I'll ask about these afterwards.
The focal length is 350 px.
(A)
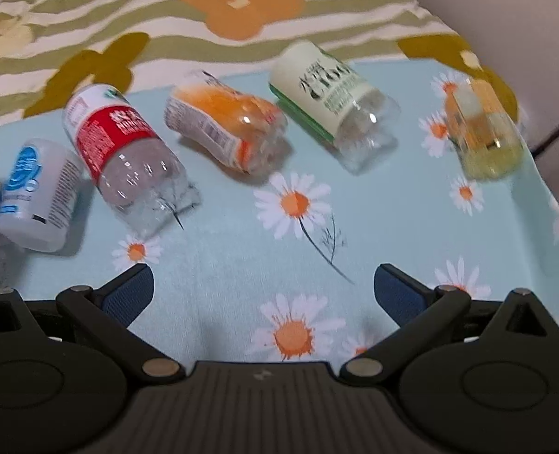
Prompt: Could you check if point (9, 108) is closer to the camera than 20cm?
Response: no

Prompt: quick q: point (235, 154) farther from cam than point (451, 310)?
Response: yes

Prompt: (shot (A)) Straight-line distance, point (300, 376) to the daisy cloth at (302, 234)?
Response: approximately 20.3cm

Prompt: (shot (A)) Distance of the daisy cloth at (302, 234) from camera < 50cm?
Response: yes

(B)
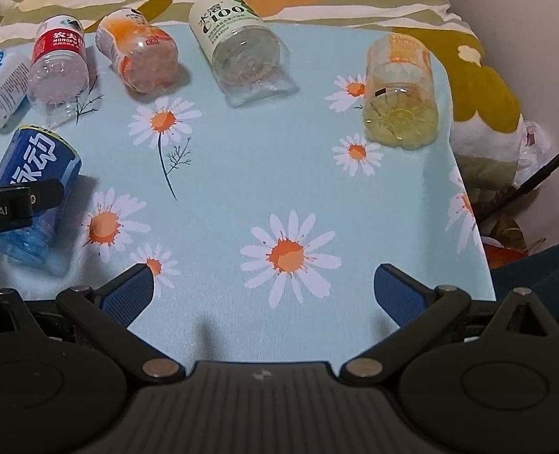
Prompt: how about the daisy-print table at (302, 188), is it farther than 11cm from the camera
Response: yes

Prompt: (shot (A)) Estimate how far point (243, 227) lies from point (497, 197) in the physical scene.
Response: approximately 23.8cm

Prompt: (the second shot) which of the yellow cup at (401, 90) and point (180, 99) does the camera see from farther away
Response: point (180, 99)

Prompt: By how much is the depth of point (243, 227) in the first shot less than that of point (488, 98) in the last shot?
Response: 13.3cm

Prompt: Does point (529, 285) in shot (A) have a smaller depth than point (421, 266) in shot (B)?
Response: no

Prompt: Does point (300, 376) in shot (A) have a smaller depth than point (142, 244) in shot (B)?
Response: yes

